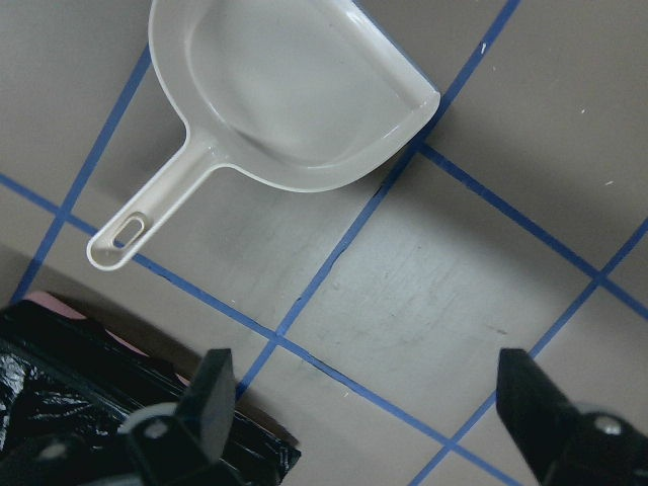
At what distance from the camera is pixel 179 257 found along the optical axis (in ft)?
1.51

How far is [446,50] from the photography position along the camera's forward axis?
16.42 inches

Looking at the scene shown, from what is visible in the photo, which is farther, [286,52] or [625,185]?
[625,185]

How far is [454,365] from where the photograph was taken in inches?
19.89

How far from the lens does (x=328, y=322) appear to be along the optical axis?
0.49m

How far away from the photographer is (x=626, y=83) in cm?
43.1

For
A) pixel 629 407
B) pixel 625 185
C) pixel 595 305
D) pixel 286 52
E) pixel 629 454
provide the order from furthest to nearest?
pixel 629 407, pixel 595 305, pixel 625 185, pixel 286 52, pixel 629 454

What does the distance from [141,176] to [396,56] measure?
0.26 m

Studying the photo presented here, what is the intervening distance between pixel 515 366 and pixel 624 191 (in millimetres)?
407

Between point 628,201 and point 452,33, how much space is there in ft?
0.78

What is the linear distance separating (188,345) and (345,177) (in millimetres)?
236

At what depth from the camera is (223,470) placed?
0.258ft

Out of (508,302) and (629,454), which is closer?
(629,454)

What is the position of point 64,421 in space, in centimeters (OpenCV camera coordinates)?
(-27.6, 18.4, 48.4)

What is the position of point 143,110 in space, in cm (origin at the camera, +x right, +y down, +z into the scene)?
(-17.0, -11.8, 42.3)

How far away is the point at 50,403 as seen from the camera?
477mm

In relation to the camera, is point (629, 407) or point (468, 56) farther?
point (629, 407)

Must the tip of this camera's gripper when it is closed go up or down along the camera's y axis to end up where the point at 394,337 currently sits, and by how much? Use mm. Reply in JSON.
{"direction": "down", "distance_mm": 61}

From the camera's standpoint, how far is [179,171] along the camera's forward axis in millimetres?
378

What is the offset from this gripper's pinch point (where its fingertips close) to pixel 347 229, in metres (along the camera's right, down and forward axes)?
(0.003, -0.051, 0.300)

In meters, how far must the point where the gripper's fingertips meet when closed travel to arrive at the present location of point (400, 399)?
0.38

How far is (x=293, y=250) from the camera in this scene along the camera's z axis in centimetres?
46.3

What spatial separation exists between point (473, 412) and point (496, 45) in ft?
1.24

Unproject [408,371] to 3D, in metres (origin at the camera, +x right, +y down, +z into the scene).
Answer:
(0.081, 0.138, 0.505)

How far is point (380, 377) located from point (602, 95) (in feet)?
1.15

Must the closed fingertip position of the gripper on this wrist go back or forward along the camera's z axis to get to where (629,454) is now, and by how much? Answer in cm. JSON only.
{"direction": "back", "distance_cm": 7.0}

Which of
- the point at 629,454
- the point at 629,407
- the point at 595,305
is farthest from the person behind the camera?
the point at 629,407
